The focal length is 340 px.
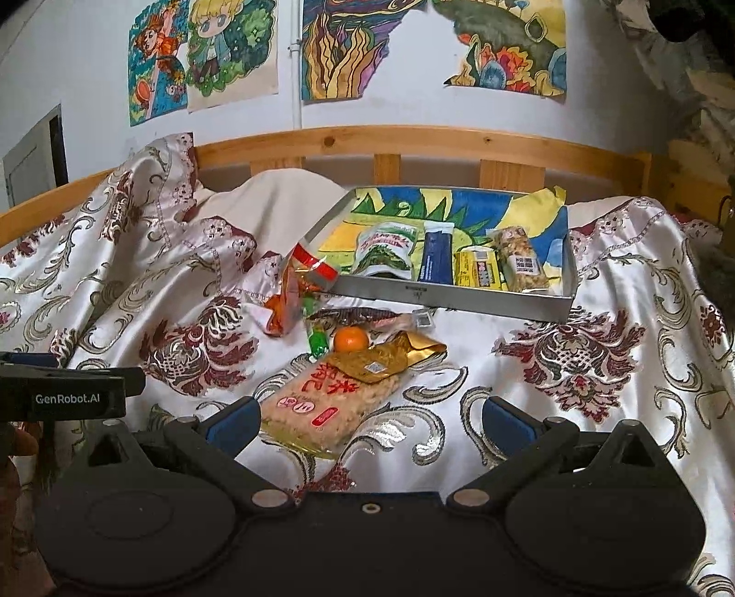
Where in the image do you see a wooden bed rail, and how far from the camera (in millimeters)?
(414, 143), 540 millimeters

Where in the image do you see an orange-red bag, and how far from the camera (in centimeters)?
(290,299), 35.7 centimeters

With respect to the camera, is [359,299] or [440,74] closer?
[359,299]

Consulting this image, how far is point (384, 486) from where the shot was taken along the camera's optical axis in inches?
7.26

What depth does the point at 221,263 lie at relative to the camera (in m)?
0.434

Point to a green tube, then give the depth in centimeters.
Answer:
[317,340], 32.3 centimeters

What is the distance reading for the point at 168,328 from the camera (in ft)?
1.174

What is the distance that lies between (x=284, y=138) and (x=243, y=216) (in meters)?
0.197

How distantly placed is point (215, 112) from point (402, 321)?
0.687 meters

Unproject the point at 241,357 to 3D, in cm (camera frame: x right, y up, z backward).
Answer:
(-12.9, -4.1, -32.3)

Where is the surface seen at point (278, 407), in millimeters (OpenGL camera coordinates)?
(-68, -66, -238)

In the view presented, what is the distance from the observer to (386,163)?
570 millimetres

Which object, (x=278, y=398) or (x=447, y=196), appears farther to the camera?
(x=447, y=196)

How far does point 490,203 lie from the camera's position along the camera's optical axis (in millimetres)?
497

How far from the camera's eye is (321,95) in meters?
0.582

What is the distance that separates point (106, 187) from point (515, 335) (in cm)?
66.6

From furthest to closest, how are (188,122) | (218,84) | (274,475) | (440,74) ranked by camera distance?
(188,122) → (218,84) → (440,74) → (274,475)

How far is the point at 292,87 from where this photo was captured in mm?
582

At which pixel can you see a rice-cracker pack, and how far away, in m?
(331, 402), 0.235 m

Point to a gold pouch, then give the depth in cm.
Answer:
(391,358), 28.8 cm

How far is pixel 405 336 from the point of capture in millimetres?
316

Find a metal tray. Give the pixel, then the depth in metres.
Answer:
[450, 296], 0.353 metres

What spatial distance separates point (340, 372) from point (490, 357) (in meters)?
0.121
